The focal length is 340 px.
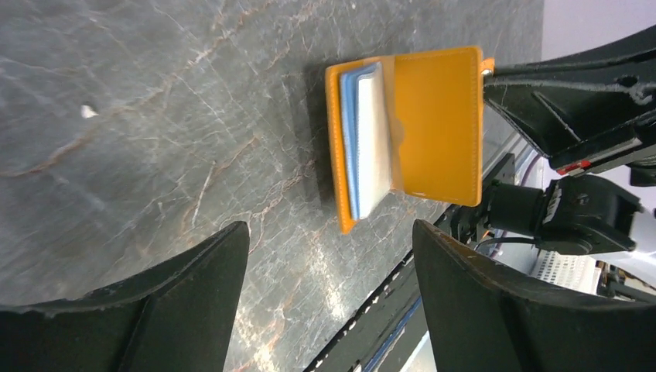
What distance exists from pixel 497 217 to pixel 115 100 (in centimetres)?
42.4

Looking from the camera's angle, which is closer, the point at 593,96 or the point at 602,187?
the point at 593,96

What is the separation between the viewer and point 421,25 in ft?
0.93

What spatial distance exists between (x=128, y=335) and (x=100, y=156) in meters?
0.10

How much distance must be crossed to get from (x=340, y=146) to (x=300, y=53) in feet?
0.20

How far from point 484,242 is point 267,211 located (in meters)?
0.33

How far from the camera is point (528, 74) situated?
207 mm

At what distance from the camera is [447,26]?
0.31 metres

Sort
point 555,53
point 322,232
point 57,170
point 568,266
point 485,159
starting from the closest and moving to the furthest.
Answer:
point 57,170
point 322,232
point 485,159
point 555,53
point 568,266

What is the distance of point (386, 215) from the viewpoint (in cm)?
29.1

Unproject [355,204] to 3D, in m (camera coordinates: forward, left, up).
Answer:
(0.219, -0.014, -0.011)

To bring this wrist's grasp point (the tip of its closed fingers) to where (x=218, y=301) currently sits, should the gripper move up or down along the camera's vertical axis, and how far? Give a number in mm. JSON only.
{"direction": "down", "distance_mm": 19}

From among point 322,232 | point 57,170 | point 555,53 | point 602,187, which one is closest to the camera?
point 57,170

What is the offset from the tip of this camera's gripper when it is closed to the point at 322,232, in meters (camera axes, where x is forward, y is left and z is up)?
(0.086, 0.006, -0.014)

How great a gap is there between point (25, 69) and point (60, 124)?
0.065 ft

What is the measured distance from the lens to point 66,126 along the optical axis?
124mm

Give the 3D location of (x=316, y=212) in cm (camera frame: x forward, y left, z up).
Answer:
(22.8, 1.2, -1.7)

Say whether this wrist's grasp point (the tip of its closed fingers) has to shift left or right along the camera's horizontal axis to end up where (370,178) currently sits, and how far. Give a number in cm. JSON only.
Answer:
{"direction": "right", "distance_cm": 2.7}

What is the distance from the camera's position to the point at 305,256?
22.8 centimetres

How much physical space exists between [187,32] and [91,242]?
0.10 m

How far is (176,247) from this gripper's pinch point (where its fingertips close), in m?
0.08

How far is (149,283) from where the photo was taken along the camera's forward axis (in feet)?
0.27

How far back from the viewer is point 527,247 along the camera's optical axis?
69.8cm

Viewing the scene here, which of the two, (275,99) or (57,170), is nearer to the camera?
(57,170)

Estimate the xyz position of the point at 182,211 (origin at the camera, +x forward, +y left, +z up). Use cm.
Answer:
(16.1, 7.3, -1.2)

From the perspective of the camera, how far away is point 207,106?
6.35 inches

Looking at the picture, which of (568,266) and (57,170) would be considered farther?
(568,266)
